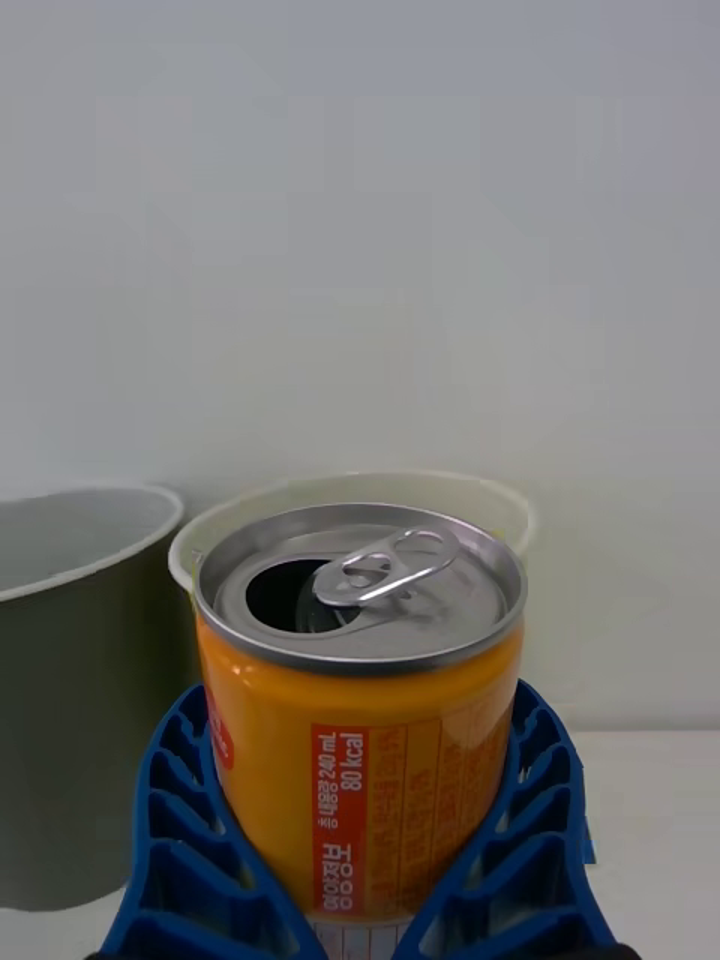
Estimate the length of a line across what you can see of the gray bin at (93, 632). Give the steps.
Physical size ≈ 27.6 cm
Edges: (97, 489), (97, 896)
Size in the image = 896 − 489 = 407 px
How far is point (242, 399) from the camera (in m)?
0.43
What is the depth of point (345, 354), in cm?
40.7
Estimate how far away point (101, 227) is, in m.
0.40
